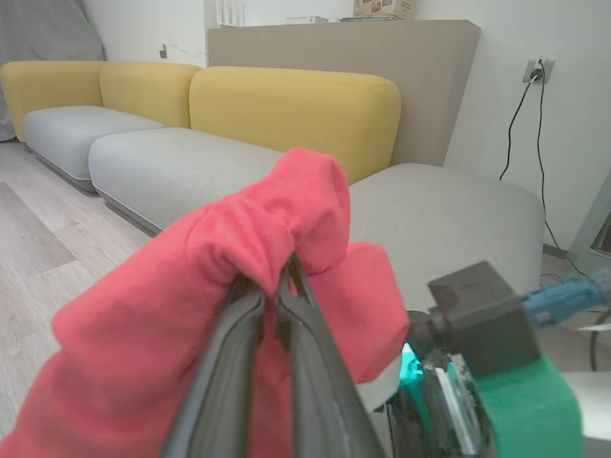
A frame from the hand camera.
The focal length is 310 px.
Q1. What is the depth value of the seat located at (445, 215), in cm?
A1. about 84.1 cm

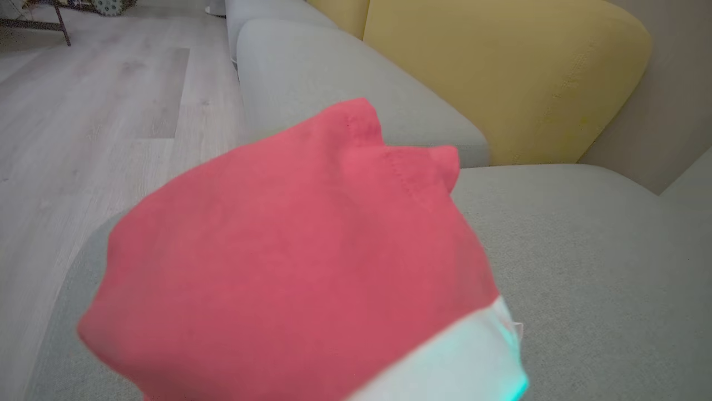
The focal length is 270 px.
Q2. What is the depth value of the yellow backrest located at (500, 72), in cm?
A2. about 69.3 cm

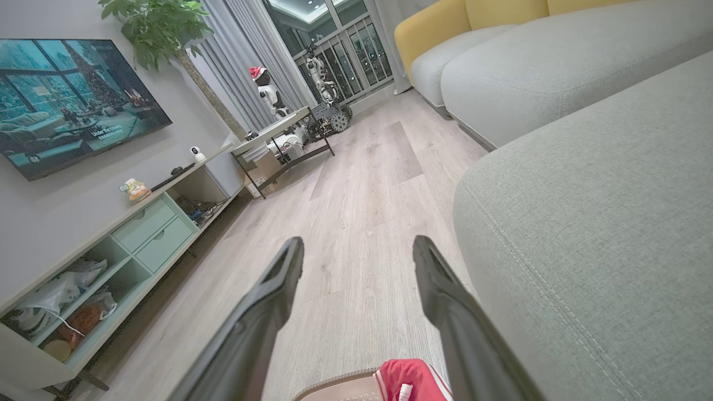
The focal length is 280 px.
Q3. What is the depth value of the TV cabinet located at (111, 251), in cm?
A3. about 144.5 cm

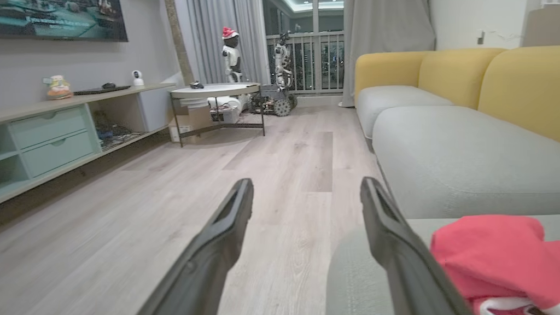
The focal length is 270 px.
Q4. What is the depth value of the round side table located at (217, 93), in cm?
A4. about 221.9 cm

